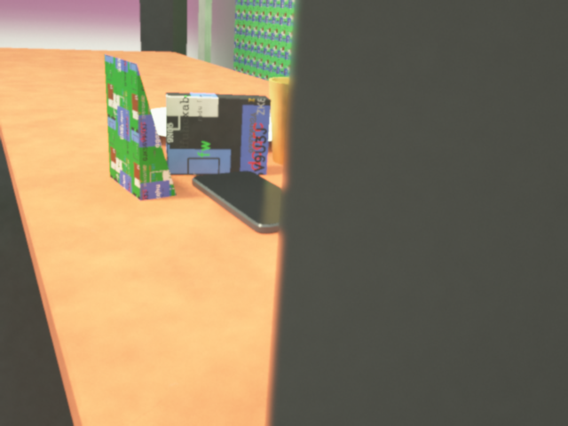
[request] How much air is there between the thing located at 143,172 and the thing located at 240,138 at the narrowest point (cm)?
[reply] 1.9 centimeters
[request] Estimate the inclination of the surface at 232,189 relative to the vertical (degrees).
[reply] 90 deg
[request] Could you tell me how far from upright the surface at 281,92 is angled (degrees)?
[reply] 6 deg
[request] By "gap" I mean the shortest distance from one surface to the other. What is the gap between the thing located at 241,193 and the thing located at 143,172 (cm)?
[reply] 2.5 centimeters
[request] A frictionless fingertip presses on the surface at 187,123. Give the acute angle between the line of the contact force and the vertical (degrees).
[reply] 90 deg
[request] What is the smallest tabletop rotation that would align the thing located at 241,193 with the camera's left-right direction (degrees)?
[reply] 58 deg
